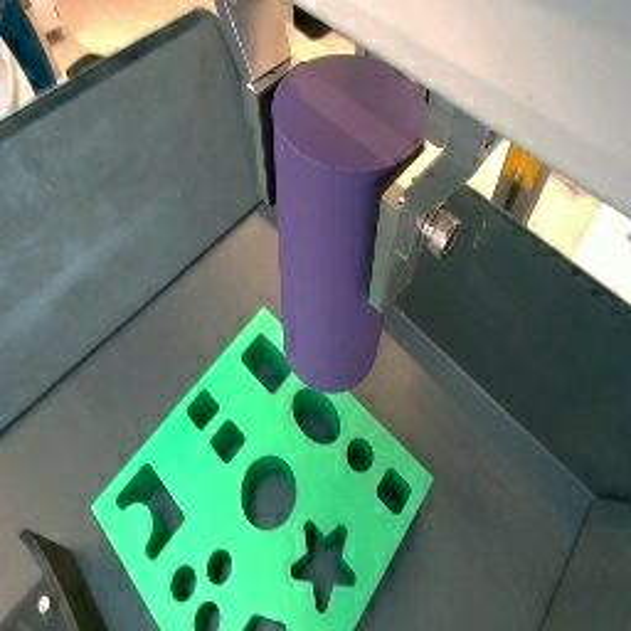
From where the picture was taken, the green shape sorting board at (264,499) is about 39.6 centimetres away.
